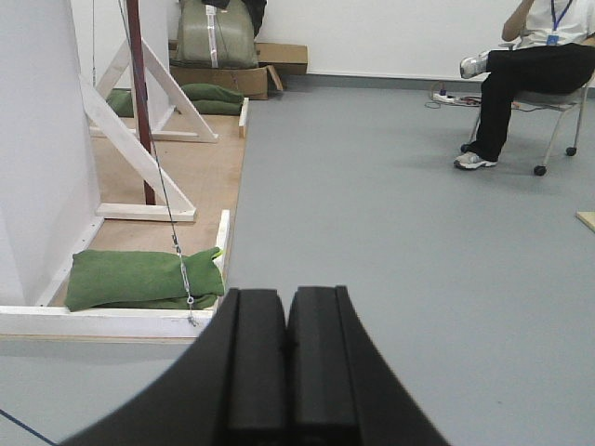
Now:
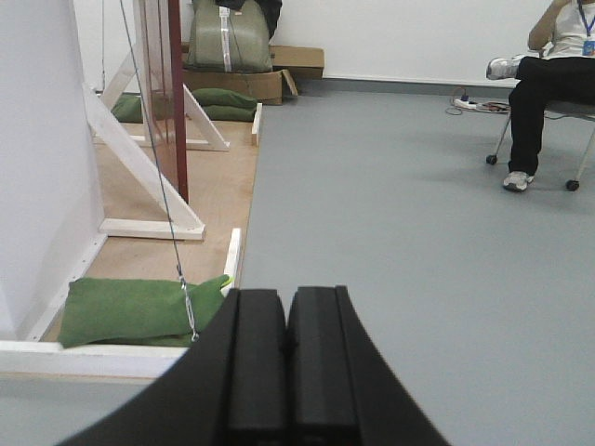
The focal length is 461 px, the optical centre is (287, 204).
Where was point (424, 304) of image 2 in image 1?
[398, 274]
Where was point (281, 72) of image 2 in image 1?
[266, 68]
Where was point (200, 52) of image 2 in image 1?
[187, 49]
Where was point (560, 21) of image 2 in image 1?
[530, 15]
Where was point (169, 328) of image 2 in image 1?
[166, 292]
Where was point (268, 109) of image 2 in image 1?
[254, 103]
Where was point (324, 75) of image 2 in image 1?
[309, 71]
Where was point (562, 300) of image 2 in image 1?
[524, 269]
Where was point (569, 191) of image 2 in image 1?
[536, 176]
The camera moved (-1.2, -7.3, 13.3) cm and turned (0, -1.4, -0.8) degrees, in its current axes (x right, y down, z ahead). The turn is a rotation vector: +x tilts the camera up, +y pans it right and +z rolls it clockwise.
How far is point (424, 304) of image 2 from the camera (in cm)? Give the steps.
Same point in image 1: (398, 274)
Lens distortion: small
Without the rotation = (398, 274) rotated by (0, 1.4, 0.8) degrees = (409, 276)
Shift in y = 276 - 304 = -28 px
Pixels from centre = 276 - 204 = 72 px
Depth = (focal length × move down - pixels from centre × move ahead) / shift = (461 × (-7.3) - 72 × 13.3) / (-28) = (-3365.3 - 957.6) / (-28) = -4322.9 / (-28) = 154.4 cm
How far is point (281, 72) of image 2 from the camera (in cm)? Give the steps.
Same point in image 1: (266, 68)
Lens distortion: small
Without the rotation = (266, 68) rotated by (0, 1.4, 0.8) degrees = (279, 68)
Shift in y = 68 - 72 = -4 px, too small to triangulate
Estimated depth ≈ 351.2 cm
